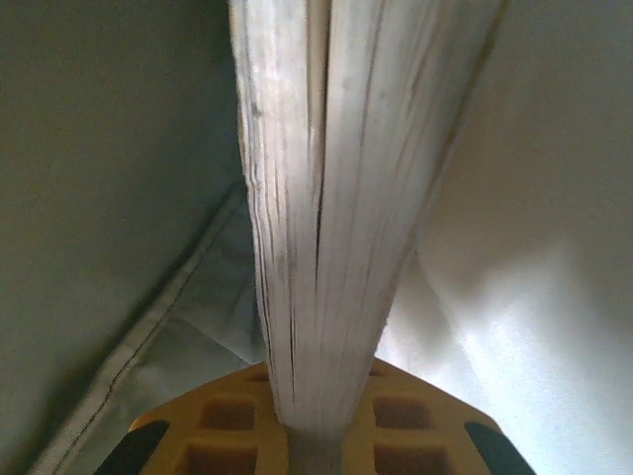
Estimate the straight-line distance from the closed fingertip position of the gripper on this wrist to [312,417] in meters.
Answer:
0.031

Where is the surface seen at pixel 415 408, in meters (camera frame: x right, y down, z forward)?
(0.018, 0.031, 0.070)

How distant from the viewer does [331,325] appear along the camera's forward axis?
0.057 metres

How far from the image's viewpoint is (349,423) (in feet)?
0.204

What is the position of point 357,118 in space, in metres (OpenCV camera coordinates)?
(0.005, -0.015, 0.049)

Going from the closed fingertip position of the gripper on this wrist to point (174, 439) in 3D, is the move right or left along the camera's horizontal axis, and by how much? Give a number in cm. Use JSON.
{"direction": "left", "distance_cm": 2.3}

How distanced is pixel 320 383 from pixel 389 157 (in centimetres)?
3.6

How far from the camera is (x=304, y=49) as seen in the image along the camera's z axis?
4.7 centimetres

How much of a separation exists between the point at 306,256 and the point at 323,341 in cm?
1.4

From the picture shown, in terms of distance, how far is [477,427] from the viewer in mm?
62

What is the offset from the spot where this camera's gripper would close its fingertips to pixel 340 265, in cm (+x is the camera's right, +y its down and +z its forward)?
(0.2, -3.2, -3.9)

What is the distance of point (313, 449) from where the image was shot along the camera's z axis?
6.5 cm

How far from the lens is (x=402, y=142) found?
0.050 m

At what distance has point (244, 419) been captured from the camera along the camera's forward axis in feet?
0.238

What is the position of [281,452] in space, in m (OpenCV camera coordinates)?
(-0.005, 0.032, 0.056)

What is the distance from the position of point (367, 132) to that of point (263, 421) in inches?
1.95

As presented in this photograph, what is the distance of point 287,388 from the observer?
6.2 cm

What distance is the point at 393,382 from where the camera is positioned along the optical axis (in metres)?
0.076

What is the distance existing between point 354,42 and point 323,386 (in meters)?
0.049

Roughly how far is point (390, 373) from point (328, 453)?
22mm

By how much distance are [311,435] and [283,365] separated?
0.047 ft
